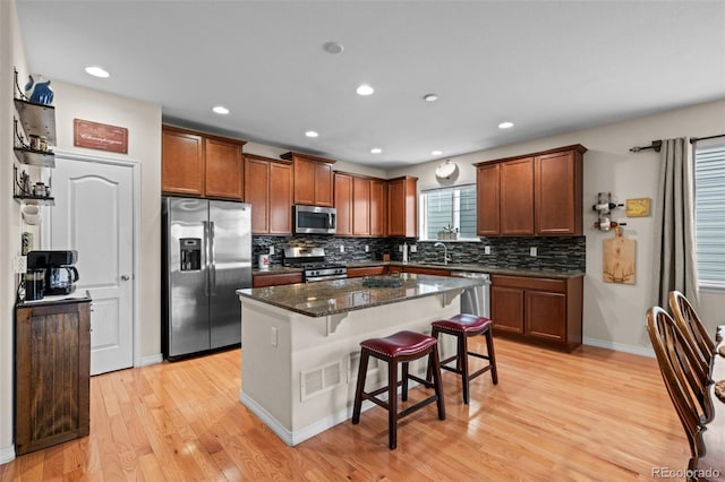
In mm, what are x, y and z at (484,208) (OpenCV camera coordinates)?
(1738, -461, 4969)

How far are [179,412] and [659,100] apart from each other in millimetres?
5063

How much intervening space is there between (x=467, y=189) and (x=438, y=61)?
3.17 m

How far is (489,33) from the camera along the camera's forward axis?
7.50ft

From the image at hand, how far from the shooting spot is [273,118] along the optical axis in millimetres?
3924

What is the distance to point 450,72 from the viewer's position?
112 inches

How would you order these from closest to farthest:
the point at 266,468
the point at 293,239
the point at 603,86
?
the point at 266,468
the point at 603,86
the point at 293,239

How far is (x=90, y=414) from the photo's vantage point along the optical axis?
8.08 ft

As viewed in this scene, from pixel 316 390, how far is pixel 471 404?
4.03 feet

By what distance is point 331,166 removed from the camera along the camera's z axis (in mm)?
5559

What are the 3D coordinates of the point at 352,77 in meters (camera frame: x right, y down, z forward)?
(-0.08, -1.37, 2.92)

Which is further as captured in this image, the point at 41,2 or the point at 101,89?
the point at 101,89

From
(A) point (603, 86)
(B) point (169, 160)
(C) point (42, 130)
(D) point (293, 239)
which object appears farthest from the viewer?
(D) point (293, 239)

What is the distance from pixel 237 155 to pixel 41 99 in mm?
2168

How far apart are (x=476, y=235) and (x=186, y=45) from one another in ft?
14.5

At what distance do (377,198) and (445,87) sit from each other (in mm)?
3285

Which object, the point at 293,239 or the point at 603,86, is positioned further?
the point at 293,239

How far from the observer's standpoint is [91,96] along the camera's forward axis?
3.20 meters

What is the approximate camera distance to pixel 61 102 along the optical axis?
3.07 meters

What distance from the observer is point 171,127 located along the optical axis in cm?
377

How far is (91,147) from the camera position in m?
3.22

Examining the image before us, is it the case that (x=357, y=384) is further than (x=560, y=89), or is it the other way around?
(x=560, y=89)

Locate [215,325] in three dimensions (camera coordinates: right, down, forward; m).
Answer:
(-1.64, 0.95, 3.90)
